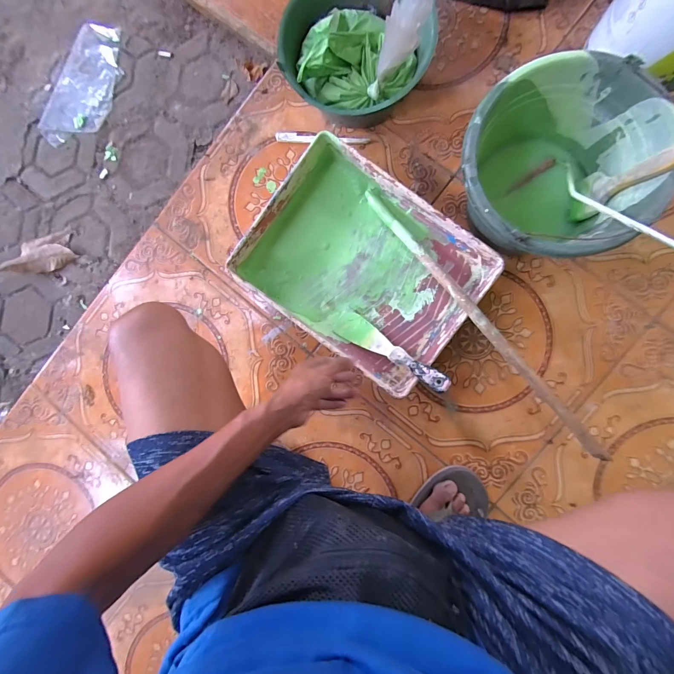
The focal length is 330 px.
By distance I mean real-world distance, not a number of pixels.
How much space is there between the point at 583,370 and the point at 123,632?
0.97 meters

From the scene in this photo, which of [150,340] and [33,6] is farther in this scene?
[33,6]

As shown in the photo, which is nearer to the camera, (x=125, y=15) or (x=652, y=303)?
(x=652, y=303)

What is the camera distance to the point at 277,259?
586mm

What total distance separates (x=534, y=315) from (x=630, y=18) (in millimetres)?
428

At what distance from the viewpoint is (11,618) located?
184 millimetres

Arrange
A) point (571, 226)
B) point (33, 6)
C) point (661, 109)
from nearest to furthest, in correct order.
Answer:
1. point (661, 109)
2. point (571, 226)
3. point (33, 6)

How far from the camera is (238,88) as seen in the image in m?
0.66

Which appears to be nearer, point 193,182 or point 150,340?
point 150,340

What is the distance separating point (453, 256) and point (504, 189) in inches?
5.47

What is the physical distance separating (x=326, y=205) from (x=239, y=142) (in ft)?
0.73

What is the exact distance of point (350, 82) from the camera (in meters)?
0.53

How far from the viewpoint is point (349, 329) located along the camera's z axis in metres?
0.56

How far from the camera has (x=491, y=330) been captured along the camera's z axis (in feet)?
1.61

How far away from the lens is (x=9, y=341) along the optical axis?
71.1cm

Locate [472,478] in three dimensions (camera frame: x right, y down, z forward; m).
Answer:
(0.224, 0.234, 0.544)

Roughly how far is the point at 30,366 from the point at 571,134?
42.14 inches

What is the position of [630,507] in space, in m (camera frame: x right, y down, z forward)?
(0.284, 0.165, 0.318)

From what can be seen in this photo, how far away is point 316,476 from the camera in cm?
47.9

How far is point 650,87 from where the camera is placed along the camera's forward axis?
0.40 meters

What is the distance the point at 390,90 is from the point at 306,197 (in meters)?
0.21

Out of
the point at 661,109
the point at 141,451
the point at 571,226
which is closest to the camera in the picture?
the point at 141,451

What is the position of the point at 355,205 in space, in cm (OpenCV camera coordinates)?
(3.3, -22.9, 57.5)
